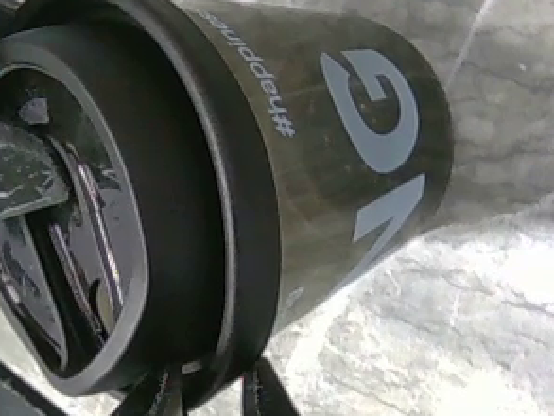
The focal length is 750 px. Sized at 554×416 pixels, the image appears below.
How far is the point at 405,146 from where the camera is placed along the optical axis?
0.170m

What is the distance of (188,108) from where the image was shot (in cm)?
12.9

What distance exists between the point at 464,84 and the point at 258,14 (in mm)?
65

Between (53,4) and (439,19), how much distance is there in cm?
9.8

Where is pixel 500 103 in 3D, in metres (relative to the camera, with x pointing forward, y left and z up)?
(0.189, -0.055, 0.025)

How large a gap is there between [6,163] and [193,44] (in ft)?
0.142

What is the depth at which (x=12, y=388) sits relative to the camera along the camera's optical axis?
0.438m

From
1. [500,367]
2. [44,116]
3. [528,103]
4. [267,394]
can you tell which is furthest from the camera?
[500,367]

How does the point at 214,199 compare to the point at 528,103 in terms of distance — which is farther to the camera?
the point at 528,103

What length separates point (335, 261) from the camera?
14.9 centimetres

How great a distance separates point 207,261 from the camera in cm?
12.7

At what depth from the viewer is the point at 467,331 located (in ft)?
0.689

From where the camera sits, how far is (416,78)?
18.7cm

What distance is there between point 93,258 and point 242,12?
0.188ft

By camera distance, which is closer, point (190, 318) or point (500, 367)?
point (190, 318)

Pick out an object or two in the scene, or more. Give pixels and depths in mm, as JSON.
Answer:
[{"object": "cup wall", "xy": [360, 146], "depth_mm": 153}, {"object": "lid", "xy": [159, 173], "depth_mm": 122}]

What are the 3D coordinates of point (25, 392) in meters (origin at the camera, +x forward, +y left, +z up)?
(0.431, 0.151, -0.111)

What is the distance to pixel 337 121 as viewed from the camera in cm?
14.8
